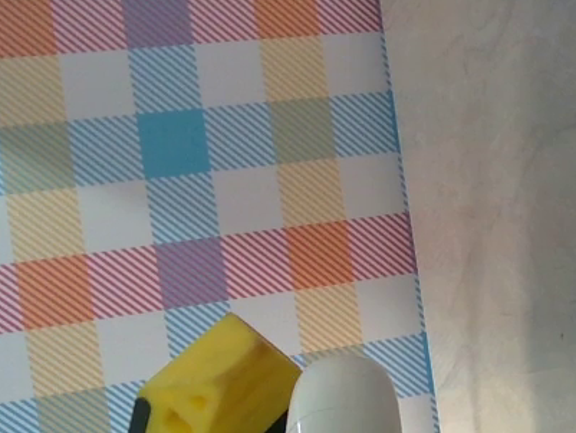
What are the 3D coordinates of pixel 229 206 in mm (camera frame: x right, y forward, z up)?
(-79, 779, 12)

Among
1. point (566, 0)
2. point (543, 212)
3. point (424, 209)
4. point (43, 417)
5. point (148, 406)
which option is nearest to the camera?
point (148, 406)

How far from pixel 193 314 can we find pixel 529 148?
1.606ft

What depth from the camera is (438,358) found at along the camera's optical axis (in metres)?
0.69

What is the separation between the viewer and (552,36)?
389 mm

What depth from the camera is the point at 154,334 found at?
75.3 centimetres

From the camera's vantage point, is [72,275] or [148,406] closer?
[148,406]

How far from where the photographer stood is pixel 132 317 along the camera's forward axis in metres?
0.75

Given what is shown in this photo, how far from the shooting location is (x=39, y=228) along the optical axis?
2.475 feet

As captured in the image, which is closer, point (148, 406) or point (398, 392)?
point (148, 406)

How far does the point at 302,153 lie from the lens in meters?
0.80

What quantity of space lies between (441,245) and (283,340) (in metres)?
0.26

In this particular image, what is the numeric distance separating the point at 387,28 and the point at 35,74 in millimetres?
461

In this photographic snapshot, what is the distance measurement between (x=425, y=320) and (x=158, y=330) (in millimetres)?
354

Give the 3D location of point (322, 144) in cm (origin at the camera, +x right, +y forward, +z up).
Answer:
(4.9, 80.1, 9.9)

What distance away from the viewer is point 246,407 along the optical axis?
0.13m

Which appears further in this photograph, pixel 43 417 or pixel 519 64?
pixel 43 417

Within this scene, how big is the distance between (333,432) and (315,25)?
793mm

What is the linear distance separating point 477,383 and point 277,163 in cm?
39.3

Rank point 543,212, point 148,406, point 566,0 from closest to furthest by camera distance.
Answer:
point 148,406, point 566,0, point 543,212

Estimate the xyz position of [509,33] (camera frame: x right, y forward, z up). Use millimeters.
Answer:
(175, 446, 144)

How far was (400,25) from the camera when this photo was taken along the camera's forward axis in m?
0.70

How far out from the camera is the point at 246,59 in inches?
31.60
